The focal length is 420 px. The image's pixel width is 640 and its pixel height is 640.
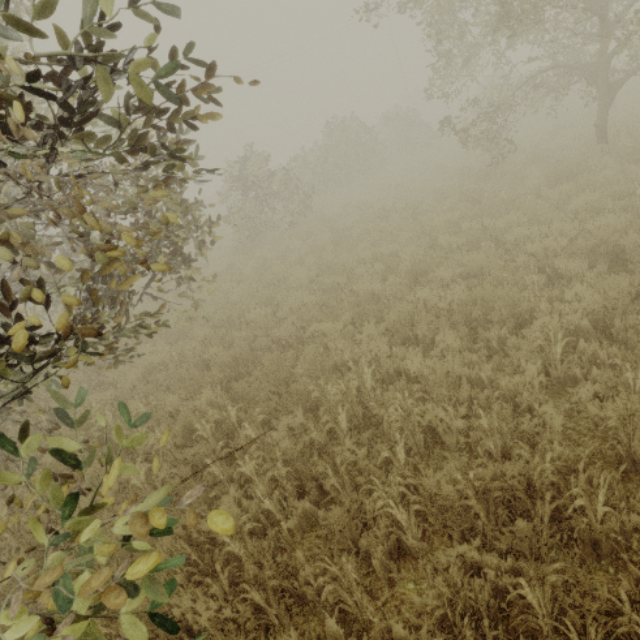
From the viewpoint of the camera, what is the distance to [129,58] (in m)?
2.25

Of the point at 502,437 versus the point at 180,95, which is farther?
the point at 502,437

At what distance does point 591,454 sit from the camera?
385cm

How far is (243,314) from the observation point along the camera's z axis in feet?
32.6

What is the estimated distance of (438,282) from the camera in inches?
310

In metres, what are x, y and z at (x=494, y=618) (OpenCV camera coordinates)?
(1.19, 2.03, 2.85)

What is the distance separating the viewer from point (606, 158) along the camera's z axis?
10.6 m

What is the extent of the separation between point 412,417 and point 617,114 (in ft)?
51.7

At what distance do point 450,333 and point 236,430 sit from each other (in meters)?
3.33

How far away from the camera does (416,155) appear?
23075 mm

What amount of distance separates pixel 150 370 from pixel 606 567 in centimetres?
824

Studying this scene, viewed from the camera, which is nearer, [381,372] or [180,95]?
[180,95]

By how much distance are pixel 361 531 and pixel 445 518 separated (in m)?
0.83

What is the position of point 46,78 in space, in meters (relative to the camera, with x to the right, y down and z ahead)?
(-1.45, -1.28, 2.20)

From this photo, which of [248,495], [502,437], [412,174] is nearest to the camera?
[502,437]

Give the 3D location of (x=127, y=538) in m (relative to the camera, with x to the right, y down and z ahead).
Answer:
(-0.88, 1.00, 1.90)

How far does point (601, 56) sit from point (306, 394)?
1162cm

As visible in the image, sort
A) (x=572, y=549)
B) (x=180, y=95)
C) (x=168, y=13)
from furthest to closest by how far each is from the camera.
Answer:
1. (x=572, y=549)
2. (x=180, y=95)
3. (x=168, y=13)

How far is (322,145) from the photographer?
928 inches

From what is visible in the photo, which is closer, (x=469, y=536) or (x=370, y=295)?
(x=469, y=536)

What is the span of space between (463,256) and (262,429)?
18.3 ft

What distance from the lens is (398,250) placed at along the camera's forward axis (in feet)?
34.0

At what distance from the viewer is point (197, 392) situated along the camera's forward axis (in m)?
7.24
